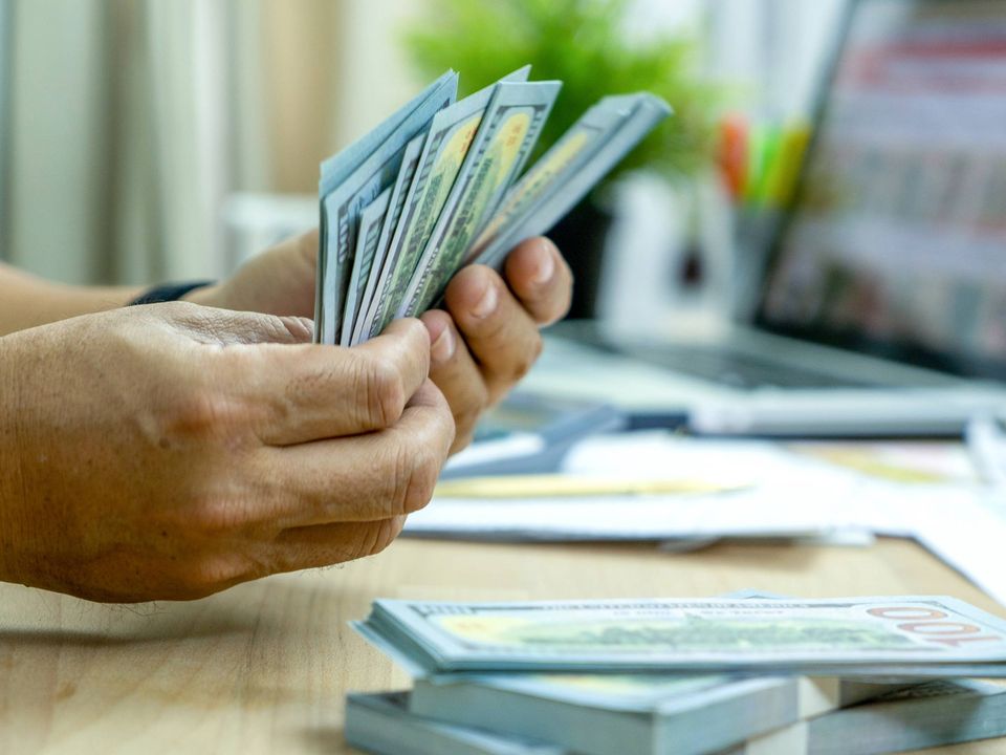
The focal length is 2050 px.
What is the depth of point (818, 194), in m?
1.077
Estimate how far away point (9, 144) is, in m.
1.209
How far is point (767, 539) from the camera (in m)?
0.648
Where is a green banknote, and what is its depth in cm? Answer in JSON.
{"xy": [705, 634], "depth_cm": 46.3}
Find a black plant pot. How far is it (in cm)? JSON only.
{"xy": [584, 253], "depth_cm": 112.3}
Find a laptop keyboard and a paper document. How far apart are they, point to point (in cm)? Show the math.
Laptop keyboard: pixel (737, 368), depth ≈ 94.9 cm
Paper document: pixel (671, 514), depth ≈ 65.6 cm
Difference in the image plane ≈ 5.7 cm
Depth difference = 94.9 - 65.6 = 29.3 cm
Total distance = sqrt(difference in the image plane^2 + depth difference^2) = sqrt(5.7^2 + 29.3^2) = 29.8 cm
